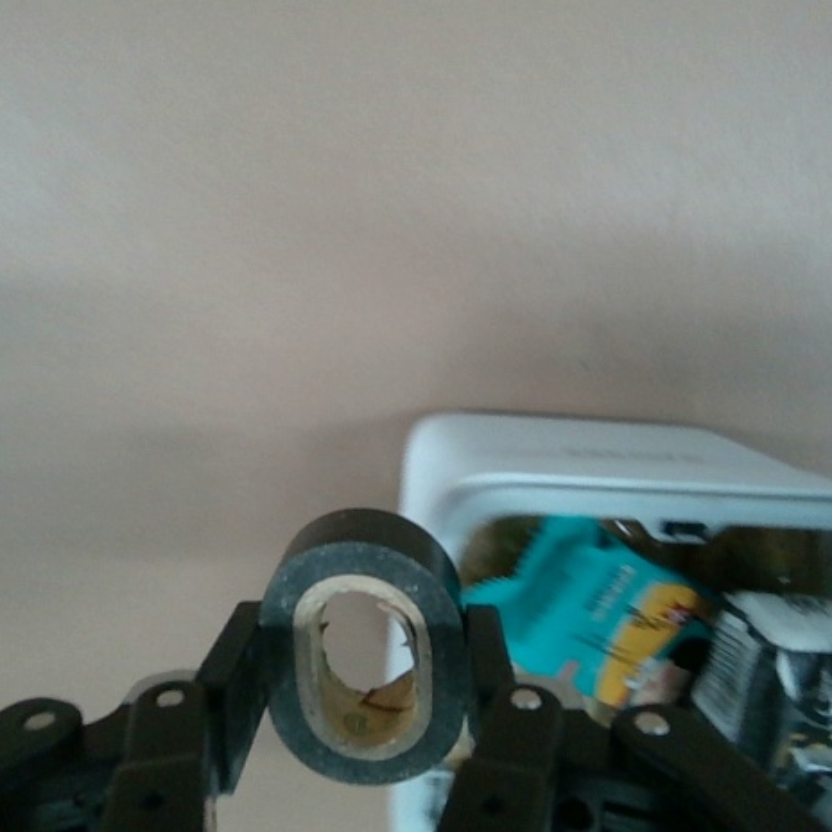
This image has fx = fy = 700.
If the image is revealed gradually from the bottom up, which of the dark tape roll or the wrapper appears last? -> the dark tape roll
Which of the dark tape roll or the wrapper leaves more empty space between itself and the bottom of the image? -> the dark tape roll
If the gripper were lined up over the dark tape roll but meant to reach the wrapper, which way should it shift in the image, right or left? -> right
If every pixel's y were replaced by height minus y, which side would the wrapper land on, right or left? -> right
